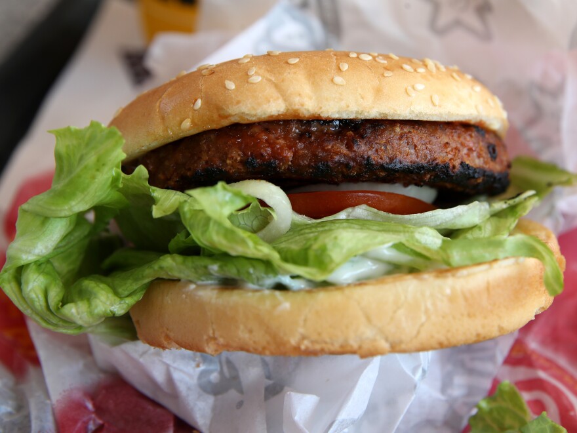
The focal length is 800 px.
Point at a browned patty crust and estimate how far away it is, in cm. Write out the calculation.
Location: (336, 156)
Edges: (129, 164), (507, 156)
Apparent size = sqrt((507 - 129)**2 + (164 - 156)**2) = 378 px
Real size ~ 10.7 cm
Distance from the camera = focal length * real size / apparent size = 800 * 10.7 / 378 = 22.6 cm
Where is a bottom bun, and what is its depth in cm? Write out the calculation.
Location: (353, 312)
Edges: (137, 329), (550, 296)
Apparent size = sqrt((550 - 137)**2 + (329 - 296)**2) = 414 px
Real size ~ 10.5 cm
Distance from the camera = focal length * real size / apparent size = 800 * 10.5 / 414 = 20.3 cm
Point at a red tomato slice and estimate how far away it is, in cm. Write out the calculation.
Location: (355, 199)
Edges: (288, 199), (435, 206)
Apparent size = sqrt((435 - 288)**2 + (206 - 199)**2) = 147 px
Real size ~ 4.3 cm
Distance from the camera = focal length * real size / apparent size = 800 * 4.3 / 147 = 23.4 cm
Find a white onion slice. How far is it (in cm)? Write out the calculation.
Location: (376, 187)
Edges: (290, 189), (436, 192)
Apparent size = sqrt((436 - 290)**2 + (192 - 189)**2) = 146 px
Real size ~ 4.4 cm
Distance from the camera = focal length * real size / apparent size = 800 * 4.4 / 146 = 24.1 cm
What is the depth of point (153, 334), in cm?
22.6
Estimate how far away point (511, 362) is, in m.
0.275
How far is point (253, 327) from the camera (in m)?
0.204
